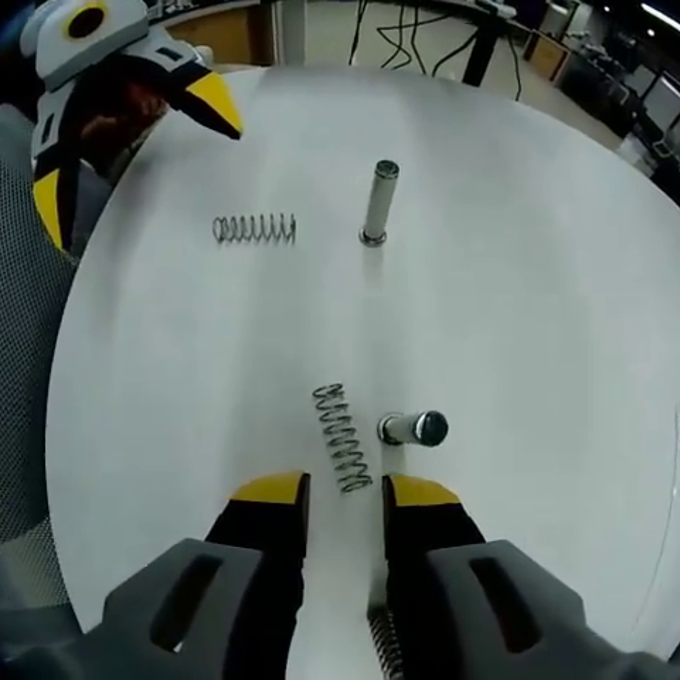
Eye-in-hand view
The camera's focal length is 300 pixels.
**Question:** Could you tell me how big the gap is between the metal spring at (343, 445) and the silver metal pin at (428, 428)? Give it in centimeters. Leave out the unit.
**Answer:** 1.0

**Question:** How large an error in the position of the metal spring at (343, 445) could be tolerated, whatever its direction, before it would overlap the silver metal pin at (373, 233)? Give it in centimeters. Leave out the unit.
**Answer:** 8.6

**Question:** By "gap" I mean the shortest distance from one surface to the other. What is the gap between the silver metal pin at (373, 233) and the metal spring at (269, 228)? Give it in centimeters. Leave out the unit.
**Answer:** 4.0

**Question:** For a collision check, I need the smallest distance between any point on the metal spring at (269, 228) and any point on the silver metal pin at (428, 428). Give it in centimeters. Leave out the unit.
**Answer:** 11.5

